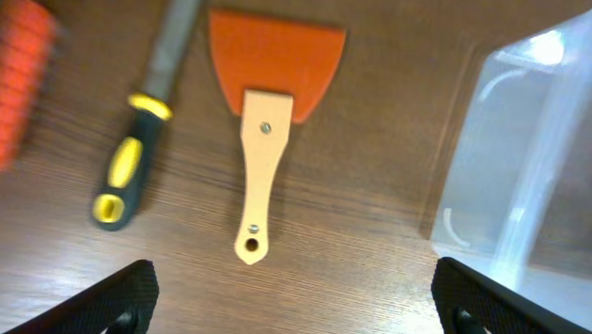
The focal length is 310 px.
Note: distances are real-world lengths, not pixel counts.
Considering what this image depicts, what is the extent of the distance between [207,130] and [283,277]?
0.14m

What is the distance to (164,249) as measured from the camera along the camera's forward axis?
24.7 cm

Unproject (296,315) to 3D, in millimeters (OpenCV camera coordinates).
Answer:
(0, 128, 261)

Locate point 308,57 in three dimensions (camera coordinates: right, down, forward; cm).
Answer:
(0.9, -7.9, 22.2)

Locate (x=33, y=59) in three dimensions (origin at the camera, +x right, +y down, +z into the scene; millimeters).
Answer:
(-180, -74, 208)

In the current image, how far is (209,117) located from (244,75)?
0.139ft

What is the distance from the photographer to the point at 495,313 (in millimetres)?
67

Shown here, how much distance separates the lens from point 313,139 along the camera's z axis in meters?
0.24

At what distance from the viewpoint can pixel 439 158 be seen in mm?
246

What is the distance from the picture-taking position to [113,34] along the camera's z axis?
0.727 ft

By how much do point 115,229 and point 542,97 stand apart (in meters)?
0.35

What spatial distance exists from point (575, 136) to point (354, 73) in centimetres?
19.2

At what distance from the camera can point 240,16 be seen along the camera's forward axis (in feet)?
0.72

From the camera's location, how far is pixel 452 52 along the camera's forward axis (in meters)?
0.23

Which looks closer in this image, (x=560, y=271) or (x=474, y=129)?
(x=474, y=129)

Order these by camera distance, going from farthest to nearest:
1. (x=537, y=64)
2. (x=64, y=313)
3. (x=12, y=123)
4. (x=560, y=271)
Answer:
(x=560, y=271)
(x=537, y=64)
(x=12, y=123)
(x=64, y=313)

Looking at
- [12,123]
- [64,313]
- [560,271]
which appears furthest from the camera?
[560,271]

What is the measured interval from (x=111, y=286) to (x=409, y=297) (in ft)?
0.83

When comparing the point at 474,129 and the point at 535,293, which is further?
the point at 535,293

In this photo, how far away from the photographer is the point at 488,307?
6.9 cm

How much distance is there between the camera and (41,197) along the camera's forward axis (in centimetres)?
23.7

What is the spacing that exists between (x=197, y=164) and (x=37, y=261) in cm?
15.4

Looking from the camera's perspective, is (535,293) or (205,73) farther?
(535,293)
